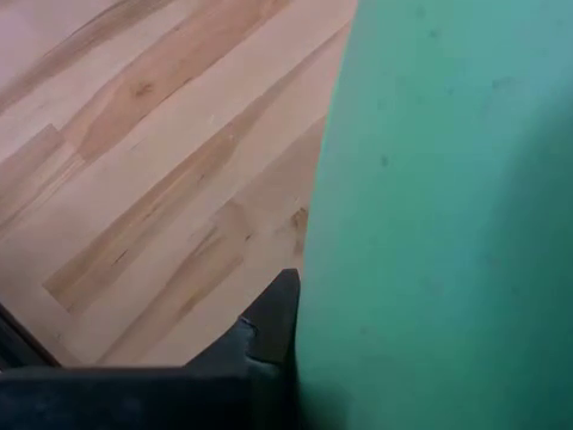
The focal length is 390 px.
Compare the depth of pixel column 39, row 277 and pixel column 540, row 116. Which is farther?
Pixel column 39, row 277 is further.
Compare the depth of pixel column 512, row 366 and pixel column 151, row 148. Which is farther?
Pixel column 151, row 148 is further.
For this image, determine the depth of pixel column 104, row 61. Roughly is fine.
Somewhere near 0.30 m.
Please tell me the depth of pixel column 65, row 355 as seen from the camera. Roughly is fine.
0.28 m or so.
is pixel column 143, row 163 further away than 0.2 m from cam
Yes
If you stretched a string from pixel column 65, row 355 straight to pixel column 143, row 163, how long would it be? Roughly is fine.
My estimate is 0.15 m.
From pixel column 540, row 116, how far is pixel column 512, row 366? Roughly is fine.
About 0.03 m.
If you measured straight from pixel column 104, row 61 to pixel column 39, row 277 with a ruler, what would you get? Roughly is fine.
approx 0.17 m
